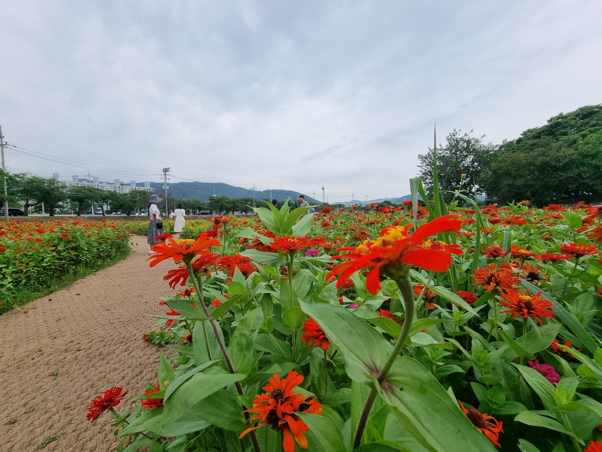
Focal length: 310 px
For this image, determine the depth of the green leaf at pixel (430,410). 18.8 centimeters
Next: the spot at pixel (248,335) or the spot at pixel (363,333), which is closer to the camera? The spot at pixel (363,333)
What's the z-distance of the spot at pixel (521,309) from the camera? 25.7 centimeters
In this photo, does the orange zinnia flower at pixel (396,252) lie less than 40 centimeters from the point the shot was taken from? Yep
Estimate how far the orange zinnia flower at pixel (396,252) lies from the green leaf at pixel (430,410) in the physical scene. 9.8 centimeters
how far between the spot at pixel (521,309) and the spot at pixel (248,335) 22.4 centimeters
